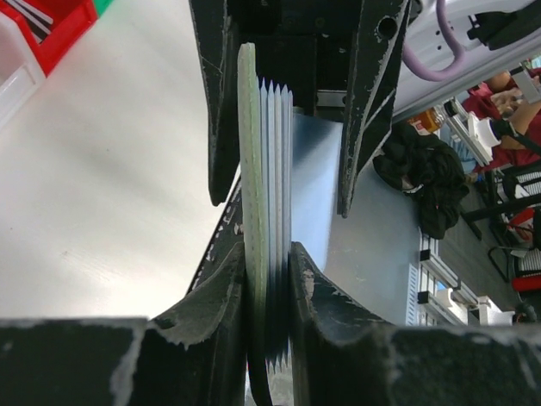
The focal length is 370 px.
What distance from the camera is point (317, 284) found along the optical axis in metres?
0.098

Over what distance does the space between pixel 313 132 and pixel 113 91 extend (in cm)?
38.7

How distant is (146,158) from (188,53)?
0.692 feet

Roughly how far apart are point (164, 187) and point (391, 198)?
58.7cm

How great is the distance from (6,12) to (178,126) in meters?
0.234

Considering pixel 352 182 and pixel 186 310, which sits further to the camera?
pixel 352 182

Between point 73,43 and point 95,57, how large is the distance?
0.146ft

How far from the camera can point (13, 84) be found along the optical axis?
1.197ft

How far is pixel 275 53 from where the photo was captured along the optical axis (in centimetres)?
20.0

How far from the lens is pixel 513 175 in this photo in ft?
13.084

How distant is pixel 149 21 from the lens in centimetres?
56.1

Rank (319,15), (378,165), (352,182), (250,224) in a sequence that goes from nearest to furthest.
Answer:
(250,224) < (352,182) < (319,15) < (378,165)

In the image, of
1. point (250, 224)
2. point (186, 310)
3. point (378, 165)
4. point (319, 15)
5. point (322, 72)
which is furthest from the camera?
point (378, 165)

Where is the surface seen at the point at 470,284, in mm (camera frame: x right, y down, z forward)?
(1676, 684, 3086)

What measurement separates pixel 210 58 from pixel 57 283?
31.2 cm

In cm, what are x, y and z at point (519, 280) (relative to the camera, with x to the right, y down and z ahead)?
(256.3, 79.6, 377.7)

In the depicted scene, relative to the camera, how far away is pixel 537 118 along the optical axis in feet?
4.436

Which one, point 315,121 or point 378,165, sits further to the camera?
point 378,165

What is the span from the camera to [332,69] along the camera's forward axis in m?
0.205

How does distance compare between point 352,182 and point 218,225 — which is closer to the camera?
point 352,182

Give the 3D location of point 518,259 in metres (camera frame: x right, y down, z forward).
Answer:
(2.635, 0.604, 3.911)

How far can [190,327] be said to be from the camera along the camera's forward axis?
71 mm

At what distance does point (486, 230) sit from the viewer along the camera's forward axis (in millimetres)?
3808
